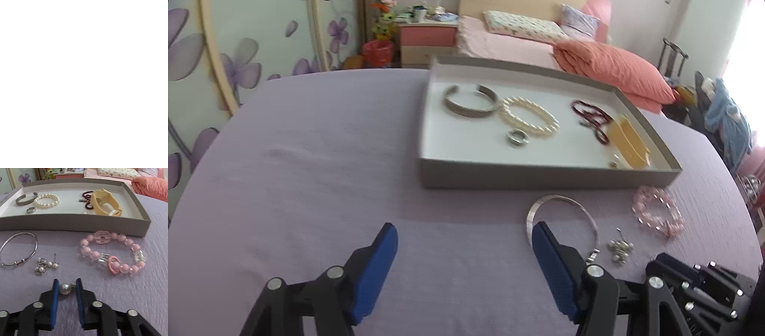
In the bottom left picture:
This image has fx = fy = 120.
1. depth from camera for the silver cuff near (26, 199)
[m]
0.275
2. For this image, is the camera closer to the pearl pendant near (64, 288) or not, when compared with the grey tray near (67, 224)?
Yes.
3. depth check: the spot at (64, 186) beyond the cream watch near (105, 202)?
Yes.
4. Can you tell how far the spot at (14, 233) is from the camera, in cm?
18.6
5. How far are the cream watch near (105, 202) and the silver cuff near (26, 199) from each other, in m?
0.215
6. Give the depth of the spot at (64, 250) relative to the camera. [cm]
16.1
